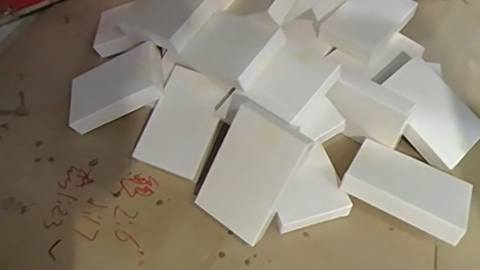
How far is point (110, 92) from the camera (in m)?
0.451
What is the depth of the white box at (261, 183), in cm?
37.8
